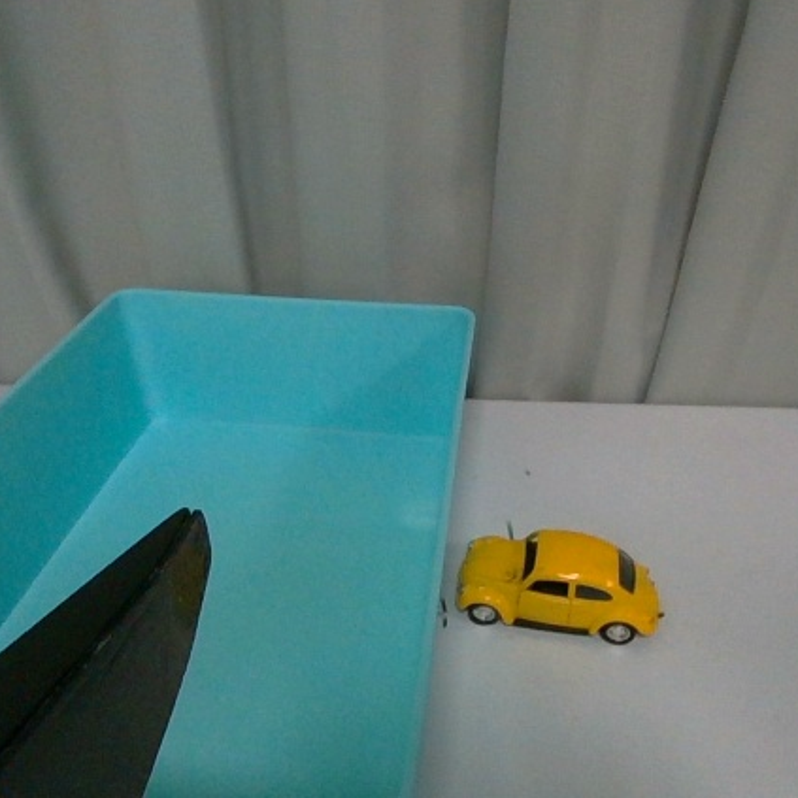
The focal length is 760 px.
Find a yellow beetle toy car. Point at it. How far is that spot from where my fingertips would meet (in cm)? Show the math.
Where the fingertips would meet: pixel (497, 514), depth ≈ 10.2 cm
Yellow beetle toy car: pixel (551, 580), depth ≈ 37.7 cm
Ahead = object depth - fingertip depth = 37.7 - 10.2 = 27.5 cm
Right of the fingertips ≈ 5.1 cm
Down from the fingertips ≈ 9.1 cm
Total distance = sqrt(ahead^2 + right^2 + down^2) = sqrt(27.5^2 + 5.1^2 + 9.1^2) = 29.4 cm
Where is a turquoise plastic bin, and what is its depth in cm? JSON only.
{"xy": [291, 419], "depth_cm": 53.5}
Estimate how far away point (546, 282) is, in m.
0.511
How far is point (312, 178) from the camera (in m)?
0.475
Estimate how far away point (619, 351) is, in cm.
54.6
